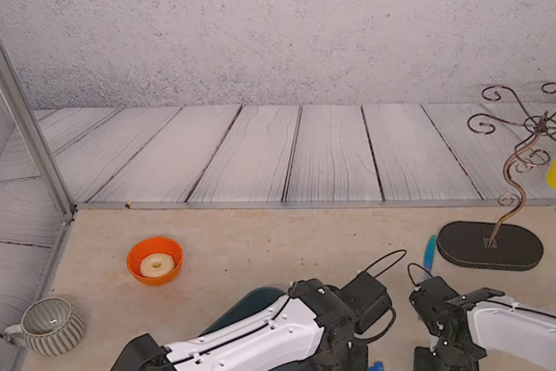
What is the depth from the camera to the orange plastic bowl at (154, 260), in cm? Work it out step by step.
Actual size ≈ 10.8 cm
Edges: (135, 279), (174, 240)
Size in pixels = √((174 − 135)² + (279 − 240)²) = 55 px
Focal length ≈ 540 px
Distance = focal length × actual size ÷ size in pixels = 540 × 10.8 ÷ 55 = 106.0 cm
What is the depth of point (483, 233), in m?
1.151
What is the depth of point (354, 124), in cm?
111.7
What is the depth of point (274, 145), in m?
1.153
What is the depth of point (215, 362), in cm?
51.6
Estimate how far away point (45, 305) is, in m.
0.995
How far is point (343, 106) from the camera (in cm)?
108.4
